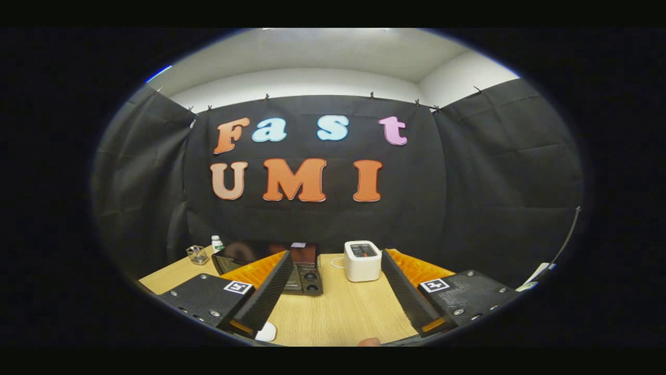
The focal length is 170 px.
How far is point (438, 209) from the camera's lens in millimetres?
1082

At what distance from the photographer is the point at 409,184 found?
107.2cm

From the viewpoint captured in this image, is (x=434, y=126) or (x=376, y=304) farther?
(x=434, y=126)

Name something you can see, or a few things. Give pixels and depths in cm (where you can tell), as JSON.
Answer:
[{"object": "table", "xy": [343, 313], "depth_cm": 38.5}, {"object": "oven", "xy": [310, 282], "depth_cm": 49.0}, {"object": "small clear cup", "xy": [197, 254]}, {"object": "white box", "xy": [362, 261], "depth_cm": 60.9}, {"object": "thin white cable", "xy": [337, 263]}, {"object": "white bottle", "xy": [217, 244], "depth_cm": 60.5}]

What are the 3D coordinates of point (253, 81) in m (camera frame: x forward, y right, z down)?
(1.364, -1.004, -1.495)

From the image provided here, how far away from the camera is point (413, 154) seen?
3.589 ft

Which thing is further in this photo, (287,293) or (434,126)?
(434,126)

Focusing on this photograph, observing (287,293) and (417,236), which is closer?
(287,293)

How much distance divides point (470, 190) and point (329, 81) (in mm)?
1881

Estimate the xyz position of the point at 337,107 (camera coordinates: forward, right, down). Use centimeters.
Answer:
(105.5, -0.3, -68.0)

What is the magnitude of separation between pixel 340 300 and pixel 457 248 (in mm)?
993

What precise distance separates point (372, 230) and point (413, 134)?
0.860 metres

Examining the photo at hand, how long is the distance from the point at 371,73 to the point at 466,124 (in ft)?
4.996

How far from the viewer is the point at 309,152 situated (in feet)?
3.359

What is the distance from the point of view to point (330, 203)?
3.329 feet

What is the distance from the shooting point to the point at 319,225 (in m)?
1.003

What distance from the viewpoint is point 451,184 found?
105.3cm

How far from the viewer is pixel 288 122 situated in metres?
1.031
